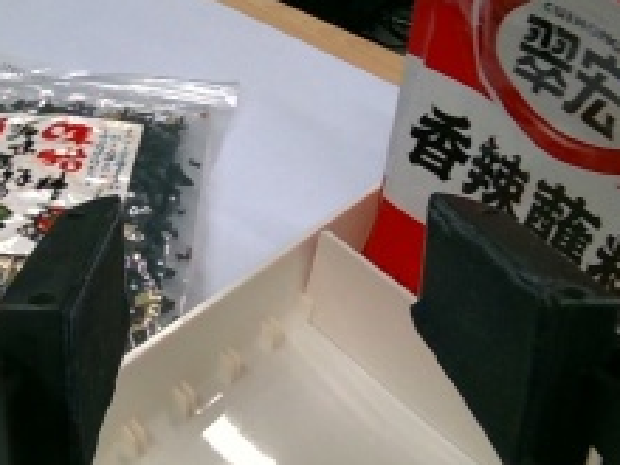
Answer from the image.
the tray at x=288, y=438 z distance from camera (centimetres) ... 25.5
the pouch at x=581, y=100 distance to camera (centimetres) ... 19.0
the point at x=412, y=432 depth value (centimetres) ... 26.5
